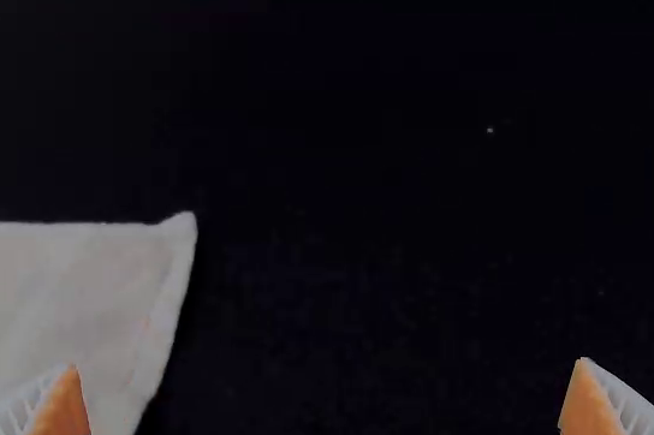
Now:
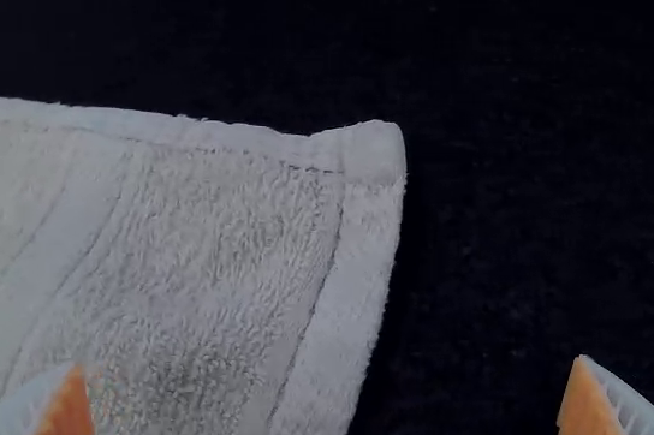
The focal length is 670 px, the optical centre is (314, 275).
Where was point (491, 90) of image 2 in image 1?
[241, 189]
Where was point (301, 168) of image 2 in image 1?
[155, 237]
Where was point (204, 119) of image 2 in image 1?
[113, 222]
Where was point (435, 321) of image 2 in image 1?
[213, 290]
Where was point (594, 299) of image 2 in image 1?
[283, 270]
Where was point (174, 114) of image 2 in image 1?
[99, 222]
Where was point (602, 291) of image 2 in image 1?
[287, 266]
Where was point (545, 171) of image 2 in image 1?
[263, 221]
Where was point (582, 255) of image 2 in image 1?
[278, 253]
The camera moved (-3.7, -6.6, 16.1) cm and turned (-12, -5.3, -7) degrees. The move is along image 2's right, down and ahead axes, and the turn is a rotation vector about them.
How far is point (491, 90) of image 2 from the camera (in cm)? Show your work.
Match in image 1: (241, 189)
Lens distortion: too large to triangulate
Estimated depth ≈ 14.1 cm
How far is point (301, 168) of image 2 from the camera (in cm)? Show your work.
Match in image 1: (155, 237)
Lens distortion: small
Corrected for the turn = (155, 237) rotated by (12, 5.3, 7) degrees = (229, 79)
Shift in y = 79 - 168 = -89 px
Pixels from centre = 79 - 275 = -196 px
Depth = (focal length × move down - pixels from centre × move ahead) / shift = (670 × (-6.6) - (-196) × 16.1) / (-89) = (-4422 - (-3155.6)) / (-89) = -1266.4 / (-89) = 14.2 cm
